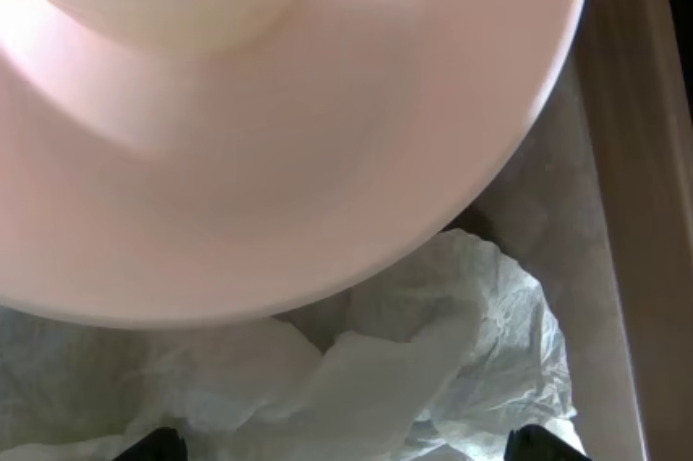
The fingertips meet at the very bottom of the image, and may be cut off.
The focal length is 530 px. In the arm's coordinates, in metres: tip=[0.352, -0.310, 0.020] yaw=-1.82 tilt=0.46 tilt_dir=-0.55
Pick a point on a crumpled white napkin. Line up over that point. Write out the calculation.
Crumpled white napkin: at (357, 389)
Where the gripper would land: (336, 449)
Offset right in the image ≈ 0.004 m
Offset up in the image ≈ 0.011 m
Image right, in the arm's axes = (cos(yaw), sin(yaw)) = (cos(-1.82), sin(-1.82)) = (-0.247, -0.969)
Image up, in the arm's axes = (-sin(yaw), cos(yaw)) = (0.969, -0.247)
Move = offset right * image right + offset up * image up = 0.004 * (-0.247, -0.969) + 0.011 * (0.969, -0.247) = (0.010, -0.007) m
New position = tip + move = (0.352, -0.310) + (0.010, -0.007) = (0.362, -0.317) m
Length of the move = sqrt(0.010^2 + (-0.007)^2) = 0.012 m
Lined up to begin with (within 0.02 m)? 0.012 < 0.02, so yes
